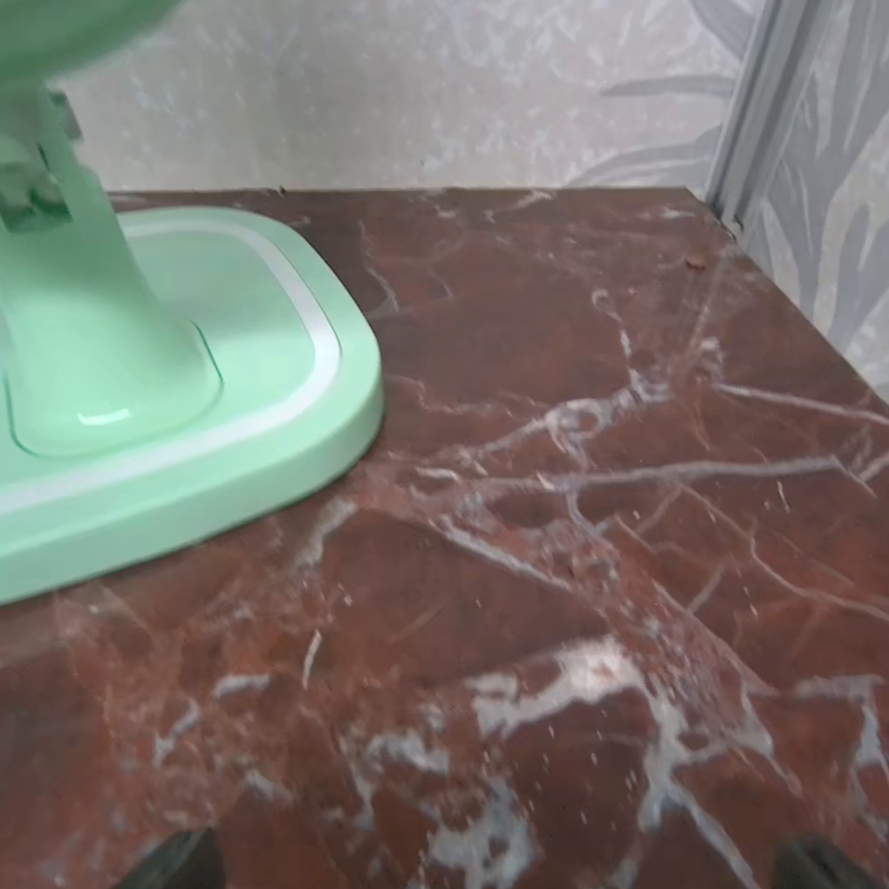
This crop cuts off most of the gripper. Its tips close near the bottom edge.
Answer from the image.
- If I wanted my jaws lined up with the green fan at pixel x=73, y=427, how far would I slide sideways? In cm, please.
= 13.6 left
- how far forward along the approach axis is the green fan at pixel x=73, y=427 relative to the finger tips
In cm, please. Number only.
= 11.8
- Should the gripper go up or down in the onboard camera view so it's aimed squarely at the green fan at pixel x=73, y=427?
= up
